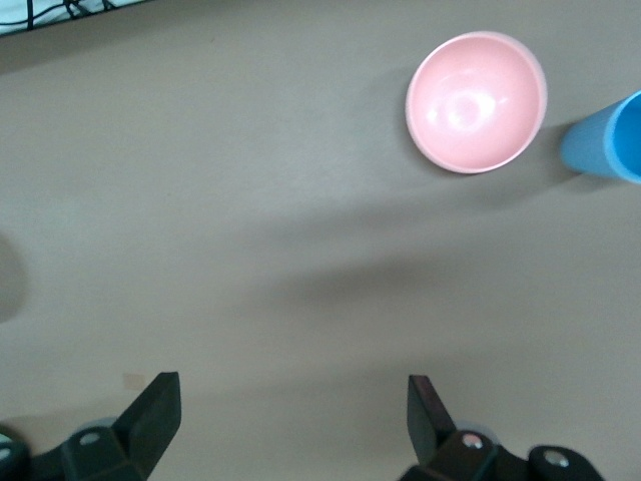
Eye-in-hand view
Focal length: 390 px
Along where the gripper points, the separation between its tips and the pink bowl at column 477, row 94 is 0.28 m.
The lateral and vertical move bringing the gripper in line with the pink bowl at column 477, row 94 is 0.18 m right and 0.19 m up.
